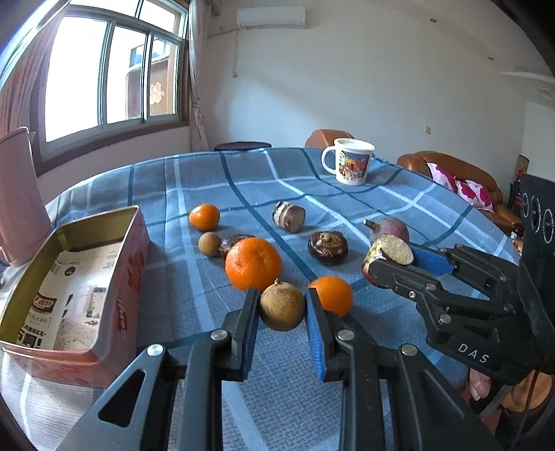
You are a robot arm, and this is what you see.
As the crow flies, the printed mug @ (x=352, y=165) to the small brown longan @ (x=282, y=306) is 425 mm.
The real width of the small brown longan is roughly 25 mm.
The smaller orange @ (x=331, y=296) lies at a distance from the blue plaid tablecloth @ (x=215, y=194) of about 291 mm.
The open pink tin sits 119 mm from the camera.
